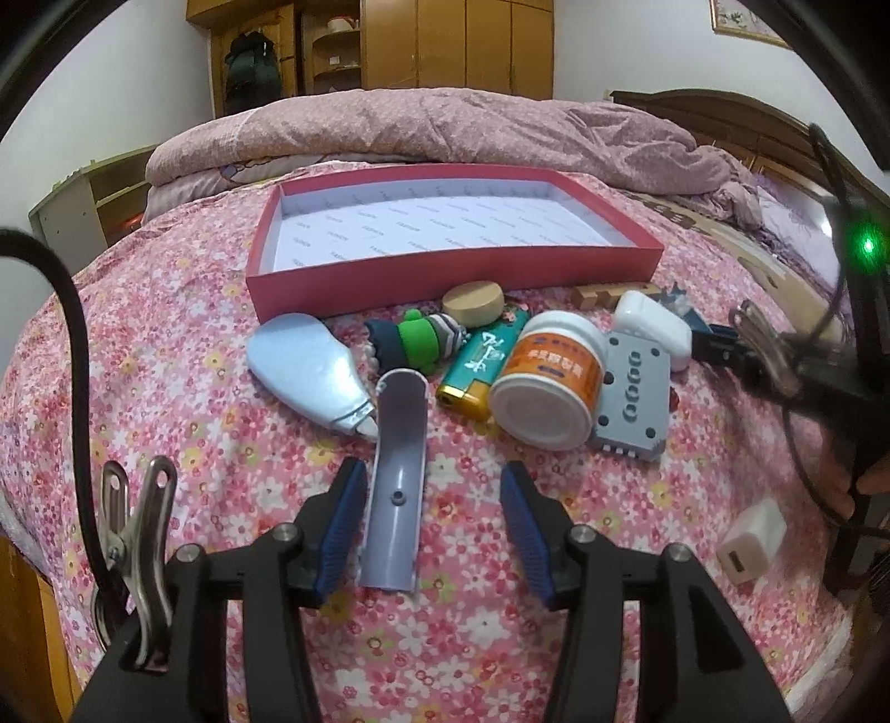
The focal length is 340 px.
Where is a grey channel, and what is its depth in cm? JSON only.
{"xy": [397, 473], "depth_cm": 11.7}
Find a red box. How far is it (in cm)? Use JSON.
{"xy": [445, 272], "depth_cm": 16.9}
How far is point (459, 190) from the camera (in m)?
0.297
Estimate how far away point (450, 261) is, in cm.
16.3
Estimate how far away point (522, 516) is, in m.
0.089
